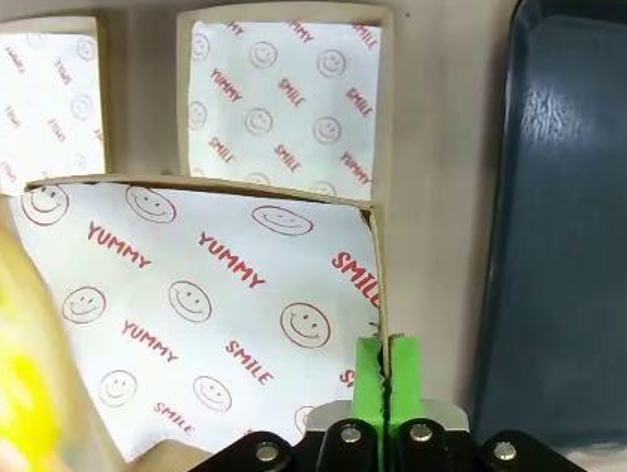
Between the point at (250,300) and the paper-lined brown cardboard box @ (196,316), how far is it (centimetres)? 2.3
Can you tell me which is farther away, the paper-lined brown cardboard box @ (196,316) or the point at (144,135)? point at (144,135)
I need to know which is nearer the camera, the point at (488,14) or the point at (213,285). point at (213,285)
Camera-to-point at (439,301) range (centimetres)? 38.9
what depth is the point at (250,300) at
I need it in centimetres. 16.5
What's the depth to the point at (473,469) (centimetres)? 9.4
